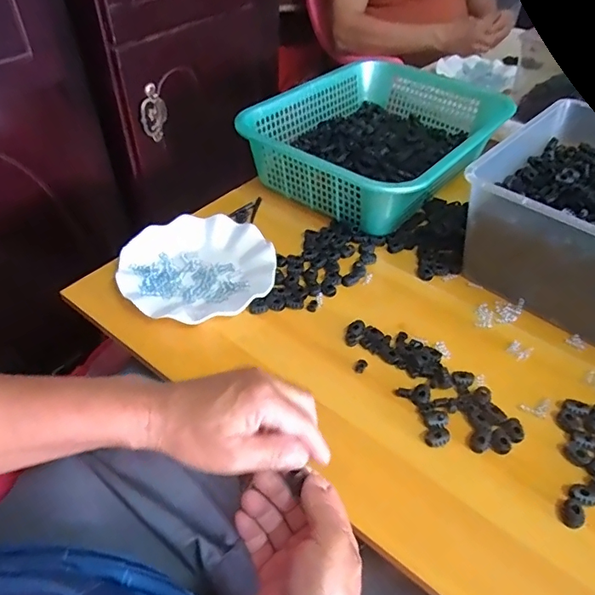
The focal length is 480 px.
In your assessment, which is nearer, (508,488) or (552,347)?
(508,488)

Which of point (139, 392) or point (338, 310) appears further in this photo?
point (338, 310)

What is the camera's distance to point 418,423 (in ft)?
1.54

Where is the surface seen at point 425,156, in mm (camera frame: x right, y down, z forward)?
(191, -210, 722)

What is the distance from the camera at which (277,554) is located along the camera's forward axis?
0.38m

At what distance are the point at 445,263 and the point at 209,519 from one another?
410 mm

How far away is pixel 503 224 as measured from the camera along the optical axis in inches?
20.92

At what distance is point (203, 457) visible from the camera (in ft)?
1.11

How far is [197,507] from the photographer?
46.6cm

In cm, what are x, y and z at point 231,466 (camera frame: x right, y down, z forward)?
(-4.6, 11.9, 34.1)

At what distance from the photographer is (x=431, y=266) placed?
61.9cm

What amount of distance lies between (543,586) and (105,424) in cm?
35.4

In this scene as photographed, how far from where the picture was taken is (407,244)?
0.65 m

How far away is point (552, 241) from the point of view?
509 mm

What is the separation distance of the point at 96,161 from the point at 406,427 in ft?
1.90

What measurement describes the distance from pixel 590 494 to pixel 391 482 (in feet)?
0.55

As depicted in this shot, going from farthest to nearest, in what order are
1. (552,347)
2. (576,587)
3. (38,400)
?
(552,347)
(576,587)
(38,400)

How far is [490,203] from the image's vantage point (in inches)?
20.51

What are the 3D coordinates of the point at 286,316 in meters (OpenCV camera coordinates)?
(-0.013, 0.022, 0.559)

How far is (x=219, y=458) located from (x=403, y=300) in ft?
1.03

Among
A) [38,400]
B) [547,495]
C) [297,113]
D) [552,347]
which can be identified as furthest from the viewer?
[297,113]

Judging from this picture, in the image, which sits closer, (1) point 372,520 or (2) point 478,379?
(1) point 372,520

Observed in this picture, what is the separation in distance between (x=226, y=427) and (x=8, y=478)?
25.5cm
